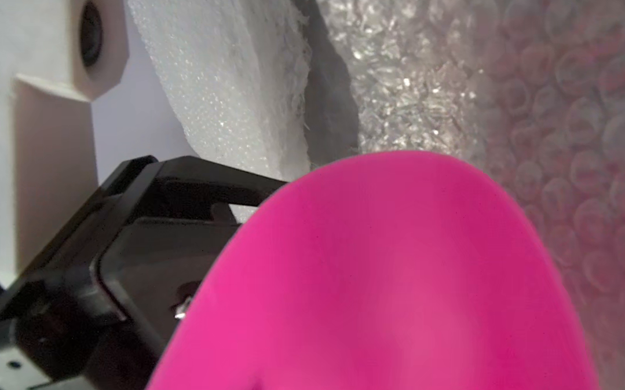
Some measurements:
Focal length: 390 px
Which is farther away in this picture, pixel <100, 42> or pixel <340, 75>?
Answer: Pixel <340, 75>
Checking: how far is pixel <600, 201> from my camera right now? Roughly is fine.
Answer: 8 centimetres
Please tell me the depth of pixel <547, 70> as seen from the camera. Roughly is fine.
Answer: 9 centimetres
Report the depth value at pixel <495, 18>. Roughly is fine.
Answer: 10 centimetres
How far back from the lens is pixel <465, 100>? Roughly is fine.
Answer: 11 centimetres
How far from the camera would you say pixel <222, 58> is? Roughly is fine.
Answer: 27 centimetres
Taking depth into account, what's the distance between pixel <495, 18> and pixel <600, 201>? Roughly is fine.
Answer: 5 centimetres
